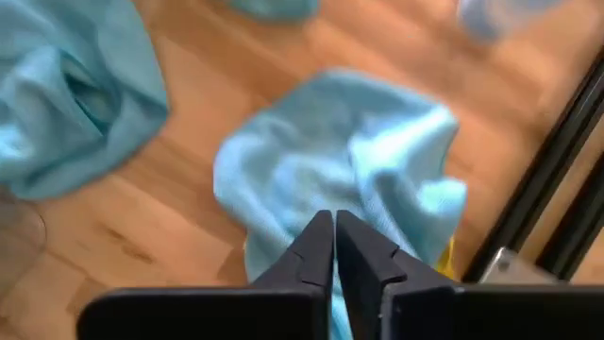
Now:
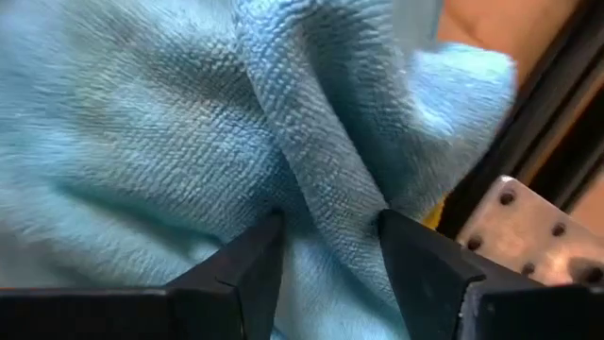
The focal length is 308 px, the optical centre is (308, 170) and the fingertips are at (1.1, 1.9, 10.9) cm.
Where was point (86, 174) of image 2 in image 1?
[295, 224]
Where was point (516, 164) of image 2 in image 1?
[510, 243]
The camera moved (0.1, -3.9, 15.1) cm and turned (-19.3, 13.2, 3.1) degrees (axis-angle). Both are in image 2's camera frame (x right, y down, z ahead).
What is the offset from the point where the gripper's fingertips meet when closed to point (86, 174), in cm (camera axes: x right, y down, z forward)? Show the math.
Same point in image 1: (295, 224)
Lens distortion: small
Without the rotation = (295, 224) rotated by (19.3, -13.2, -3.1) degrees = (222, 122)
Parallax in x = 222 - 86 = 136 px
Pixels from centre = 222 - 308 = -86 px
Depth = (focal length · move right - pixels from centre · move ahead) / parallax = (308 · 0.1 - (-86) · 15.1) / 136 = (30.8 - (-1298.6)) / 136 = 1329.4 / 136 = 9.8 cm
Right of the camera = (x - centre x) · depth / focal length = (86 - 308) · 9.8 / 308 = -7.1 cm
Down from the camera = (y - centre y) · depth / focal length = (174 - 170) · 9.8 / 308 = 0.1 cm
From the fingertips = (right, down, depth) - fingertips = (-7.1, 0.1, 9.8) - (1.1, 1.9, 10.9) = (-8.2, -1.8, -1.1) cm
Between the fingers? no
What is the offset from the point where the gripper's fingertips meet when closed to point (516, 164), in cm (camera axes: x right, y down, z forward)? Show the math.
Same point in image 1: (510, 243)
Lens distortion: small
Without the rotation = (510, 243) rotated by (19.3, -13.2, -3.1) degrees = (418, 127)
Parallax in x = 418 - 516 = -98 px
Pixels from centre = 418 - 308 = 110 px
Depth = (focal length · move right - pixels from centre · move ahead) / parallax = (308 · 0.1 - 110 · 15.1) / (-98) = (30.8 - 1661) / (-98) = -1630.2 / (-98) = 16.6 cm
Right of the camera ≈ 11.4 cm
Down from the camera ≈ -0.3 cm
From the fingertips = (right, down, depth) - fingertips = (11.4, -0.3, 16.6) - (1.1, 1.9, 10.9) = (10.3, -2.2, 5.7) cm
Between the fingers? no
